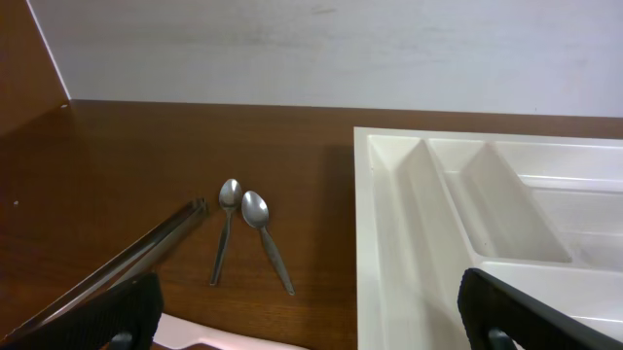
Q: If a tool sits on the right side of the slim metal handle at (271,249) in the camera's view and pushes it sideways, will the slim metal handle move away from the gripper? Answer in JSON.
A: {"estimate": "yes"}
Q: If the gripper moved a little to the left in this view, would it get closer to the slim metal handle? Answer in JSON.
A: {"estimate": "yes"}
